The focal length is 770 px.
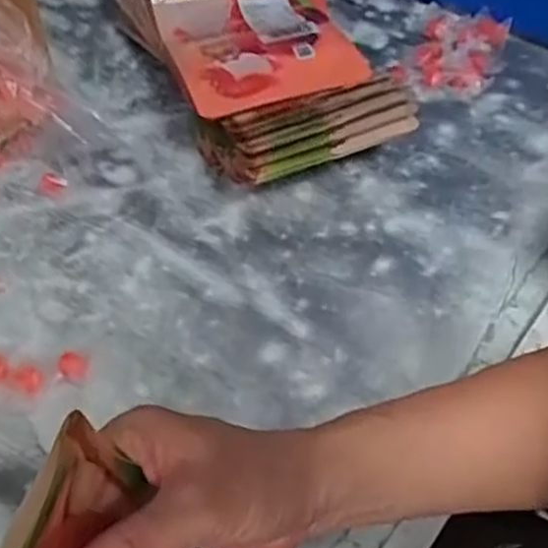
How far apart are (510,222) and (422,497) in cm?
35.6

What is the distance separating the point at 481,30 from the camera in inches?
31.39

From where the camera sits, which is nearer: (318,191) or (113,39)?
(318,191)

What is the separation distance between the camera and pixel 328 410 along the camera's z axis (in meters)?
0.562

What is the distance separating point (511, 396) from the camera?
1.258 feet

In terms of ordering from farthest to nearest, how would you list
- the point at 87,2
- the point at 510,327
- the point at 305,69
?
the point at 87,2
the point at 305,69
the point at 510,327

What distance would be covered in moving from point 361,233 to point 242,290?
4.62 inches

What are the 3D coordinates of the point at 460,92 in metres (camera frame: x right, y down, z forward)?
(0.185, -0.179, 0.761)

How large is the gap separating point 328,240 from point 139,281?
162 millimetres

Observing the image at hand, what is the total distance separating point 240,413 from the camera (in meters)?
0.563

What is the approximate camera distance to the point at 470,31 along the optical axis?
0.796 m

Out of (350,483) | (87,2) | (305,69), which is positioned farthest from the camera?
(87,2)

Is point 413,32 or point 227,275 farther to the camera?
point 413,32

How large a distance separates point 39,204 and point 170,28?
0.678ft

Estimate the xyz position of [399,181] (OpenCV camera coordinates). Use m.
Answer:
(0.113, -0.083, 0.692)

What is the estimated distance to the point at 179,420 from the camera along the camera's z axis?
32.7 cm

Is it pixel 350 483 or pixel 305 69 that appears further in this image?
pixel 305 69

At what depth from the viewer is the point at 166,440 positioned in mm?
317

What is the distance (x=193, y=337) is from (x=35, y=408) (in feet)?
0.416

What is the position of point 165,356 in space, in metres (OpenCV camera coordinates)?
(-0.083, 0.063, 0.587)

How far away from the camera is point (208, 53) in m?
0.700

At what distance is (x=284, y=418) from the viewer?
0.560 m

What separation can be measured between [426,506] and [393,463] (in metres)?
0.042
